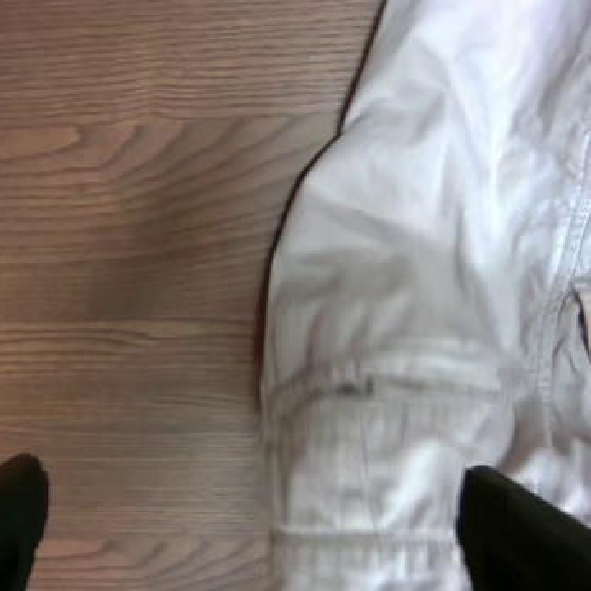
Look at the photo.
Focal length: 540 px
- lateral delta fingertips to the cloth at pixel (522, 314)
1: 165 mm right
2: 165 mm left
- 1
- how far is the cloth at pixel (522, 314) in front of gripper along the direction its pointing
1: 222 mm
2: 412 mm
- 1
